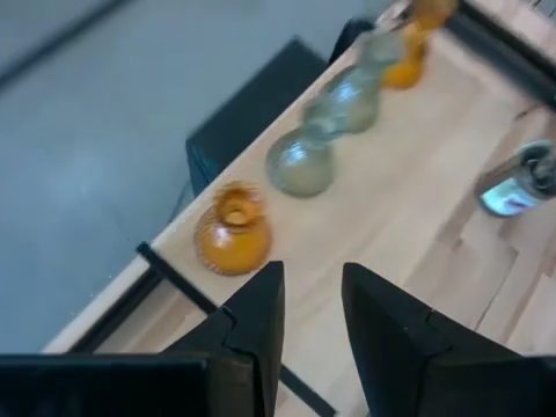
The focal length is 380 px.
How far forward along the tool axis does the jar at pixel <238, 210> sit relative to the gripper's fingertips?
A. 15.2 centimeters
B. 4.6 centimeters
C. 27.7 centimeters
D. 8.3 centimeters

C

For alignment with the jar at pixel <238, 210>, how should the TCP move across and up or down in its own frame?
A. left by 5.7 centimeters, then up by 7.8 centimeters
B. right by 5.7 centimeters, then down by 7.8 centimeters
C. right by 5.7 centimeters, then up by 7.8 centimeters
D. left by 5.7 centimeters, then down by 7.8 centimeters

D

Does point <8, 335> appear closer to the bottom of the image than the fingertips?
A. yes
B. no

A

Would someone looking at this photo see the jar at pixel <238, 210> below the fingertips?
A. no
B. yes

A

